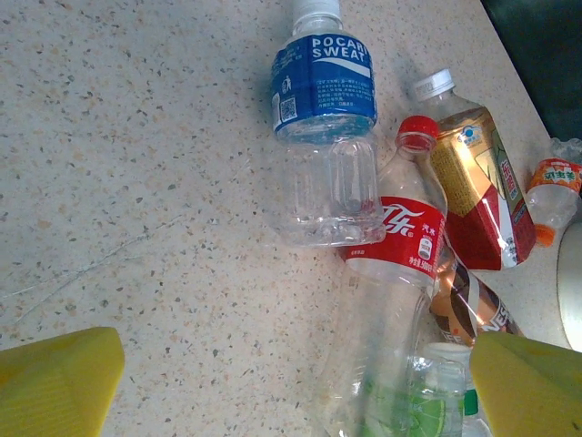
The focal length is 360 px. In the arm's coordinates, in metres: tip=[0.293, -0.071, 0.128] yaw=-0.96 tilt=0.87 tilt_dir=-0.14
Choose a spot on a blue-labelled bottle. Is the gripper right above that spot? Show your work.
Blue-labelled bottle: pixel (322, 93)
Going straight down, the gripper lands at: (156, 305)
Error right in the image ≈ 0.065 m
Error up in the image ≈ 0.114 m
Image right, in the arm's axes = (cos(yaw), sin(yaw)) = (cos(-0.96), sin(-0.96)) = (0.574, -0.819)
Image up, in the arm's axes = (-sin(yaw), cos(yaw)) = (0.819, 0.574)
Move = error right × image right + error up × image up = 0.065 × (0.574, -0.819) + 0.114 × (0.819, 0.574) = (0.131, 0.012) m
New position = tip + move = (0.293, -0.071) + (0.131, 0.012) = (0.424, -0.059) m
Distance to move = √(0.131² + 0.012²) = 0.132 m
Lined up (within 0.02 m)? 0.132 ≥ 0.02, so no
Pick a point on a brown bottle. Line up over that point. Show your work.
Brown bottle: pixel (467, 309)
Going straight down, the gripper lands at: (156, 305)
Error right in the image ≈ 0.235 m
Error up in the image ≈ -0.015 m
Image right, in the arm's axes = (cos(yaw), sin(yaw)) = (cos(-0.96), sin(-0.96)) = (0.574, -0.819)
Image up, in the arm's axes = (-sin(yaw), cos(yaw)) = (0.819, 0.574)
Move = error right × image right + error up × image up = 0.235 × (0.574, -0.819) + (-0.015) × (0.819, 0.574) = (0.123, -0.201) m
New position = tip + move = (0.293, -0.071) + (0.123, -0.201) = (0.416, -0.272) m
Distance to move = √(0.123² + (-0.201)²) = 0.236 m
Already lined up (within 0.02 m)? 0.236 ≥ 0.02, so no
